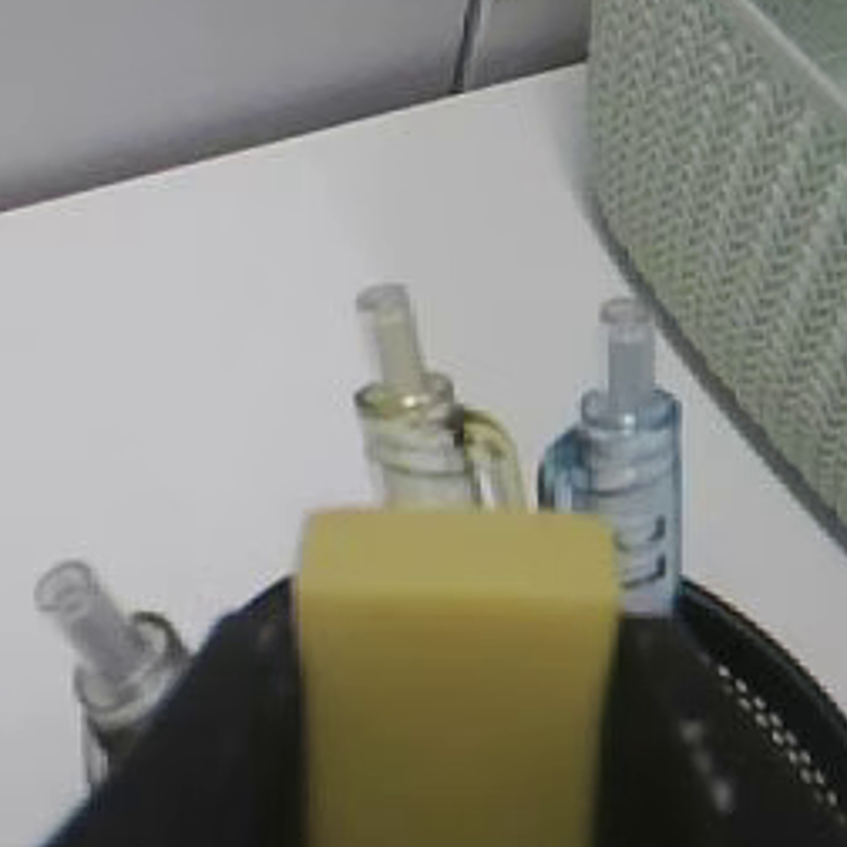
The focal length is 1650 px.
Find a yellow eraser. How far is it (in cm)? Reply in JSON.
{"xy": [458, 751], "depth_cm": 10.2}
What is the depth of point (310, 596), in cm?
10.0
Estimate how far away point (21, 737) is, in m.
0.267
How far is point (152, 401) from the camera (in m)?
0.316
